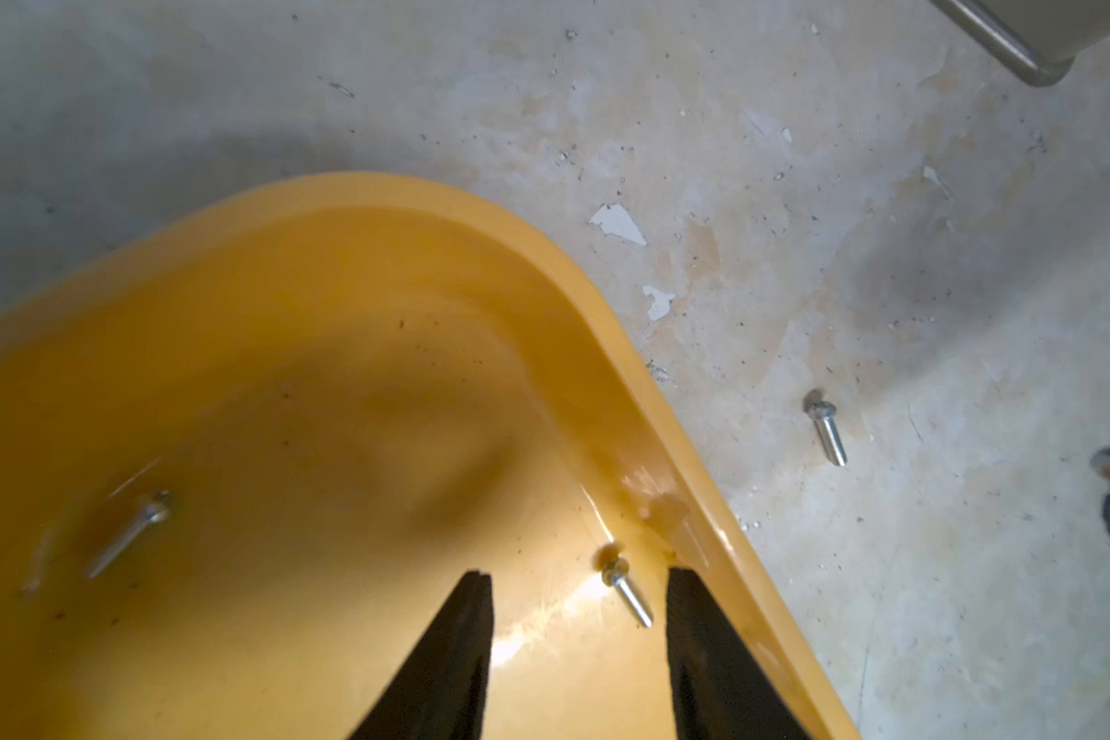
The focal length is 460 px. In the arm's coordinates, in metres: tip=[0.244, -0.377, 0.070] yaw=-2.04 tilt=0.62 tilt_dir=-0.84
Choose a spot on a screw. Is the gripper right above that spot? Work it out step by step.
Screw: at (820, 408)
Where the gripper would land: (555, 514)
Error right in the picture ≈ 0.096 m
Error up in the picture ≈ 0.030 m
Picture right, in the arm's axes = (cos(yaw), sin(yaw)) = (cos(-2.04), sin(-2.04)) = (-0.452, -0.892)
Picture up, in the arm's axes = (-sin(yaw), cos(yaw)) = (0.892, -0.452)
Move = error right × picture right + error up × picture up = 0.096 × (-0.452, -0.892) + 0.030 × (0.892, -0.452) = (-0.017, -0.099) m
New position = tip + move = (0.244, -0.377) + (-0.017, -0.099) = (0.227, -0.476) m
Length of the move = √((-0.017)² + (-0.099)²) = 0.100 m
Lined up (within 0.02 m)? 0.100 ≥ 0.02, so no
